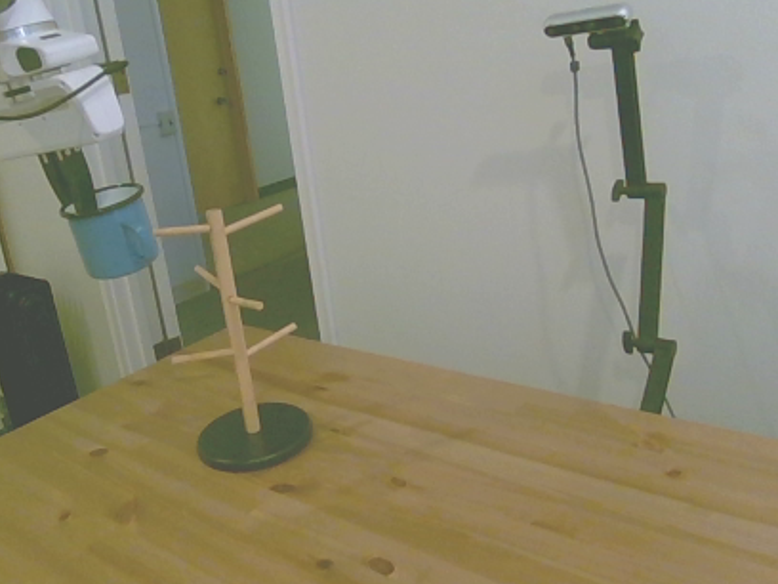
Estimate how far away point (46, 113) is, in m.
0.771
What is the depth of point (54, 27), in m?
0.772
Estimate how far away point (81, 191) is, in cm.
81.6
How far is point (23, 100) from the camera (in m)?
0.787
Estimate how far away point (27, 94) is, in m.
0.776
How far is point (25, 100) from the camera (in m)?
0.785
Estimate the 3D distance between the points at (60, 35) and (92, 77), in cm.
6.3
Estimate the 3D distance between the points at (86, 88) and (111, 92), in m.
0.027
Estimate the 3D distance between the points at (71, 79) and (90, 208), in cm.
16.1
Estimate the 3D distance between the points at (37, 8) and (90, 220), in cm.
22.5
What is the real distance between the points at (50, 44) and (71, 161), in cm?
13.0
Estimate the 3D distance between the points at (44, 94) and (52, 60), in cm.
5.9
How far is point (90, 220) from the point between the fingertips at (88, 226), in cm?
1.2
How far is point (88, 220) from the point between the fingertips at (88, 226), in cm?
1.3
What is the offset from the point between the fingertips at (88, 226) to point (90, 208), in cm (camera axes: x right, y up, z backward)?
0.6, 1.9, 1.1
